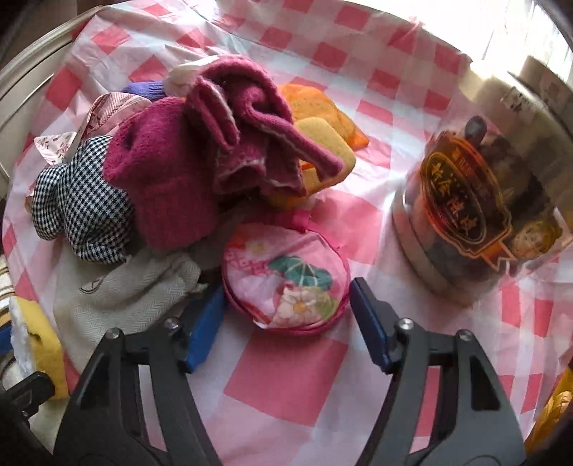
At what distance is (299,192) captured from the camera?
0.373 feet

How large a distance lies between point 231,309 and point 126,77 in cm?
34.2

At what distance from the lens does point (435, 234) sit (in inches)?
4.56

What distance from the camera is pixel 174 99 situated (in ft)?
0.259

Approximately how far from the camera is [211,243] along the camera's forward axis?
4.71 inches

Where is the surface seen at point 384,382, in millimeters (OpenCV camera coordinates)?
(57, 95, 98)

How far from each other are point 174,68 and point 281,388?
260 millimetres

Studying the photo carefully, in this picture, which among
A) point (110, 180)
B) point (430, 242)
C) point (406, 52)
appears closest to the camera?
point (110, 180)

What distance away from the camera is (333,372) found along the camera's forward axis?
10.1 cm

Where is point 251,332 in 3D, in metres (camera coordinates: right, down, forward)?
(-0.021, 0.059, 0.109)

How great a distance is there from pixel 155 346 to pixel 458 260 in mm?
157

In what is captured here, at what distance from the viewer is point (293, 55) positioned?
0.317 m

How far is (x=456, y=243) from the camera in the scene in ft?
0.332

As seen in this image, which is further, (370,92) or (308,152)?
(370,92)

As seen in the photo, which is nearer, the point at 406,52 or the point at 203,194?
the point at 203,194

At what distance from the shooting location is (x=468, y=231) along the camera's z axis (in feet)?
0.297

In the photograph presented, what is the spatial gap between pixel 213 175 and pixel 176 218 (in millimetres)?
25
